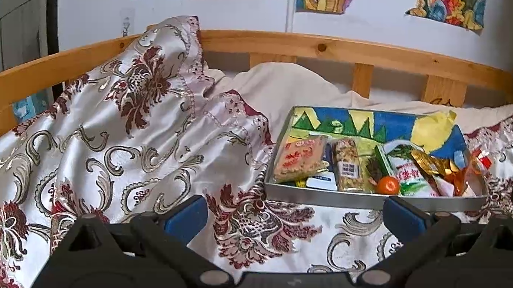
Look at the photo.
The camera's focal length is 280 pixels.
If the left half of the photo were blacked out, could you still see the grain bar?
yes
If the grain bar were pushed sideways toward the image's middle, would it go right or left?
left
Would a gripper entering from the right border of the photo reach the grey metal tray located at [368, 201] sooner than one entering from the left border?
yes
